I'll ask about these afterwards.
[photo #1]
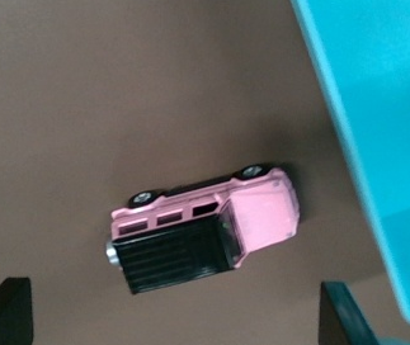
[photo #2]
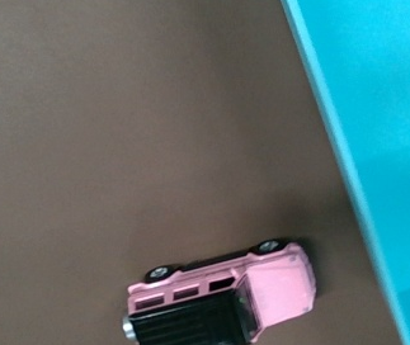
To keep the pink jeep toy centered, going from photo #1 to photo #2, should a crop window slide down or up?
Down
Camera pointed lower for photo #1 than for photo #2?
Yes
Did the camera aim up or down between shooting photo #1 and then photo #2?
Up
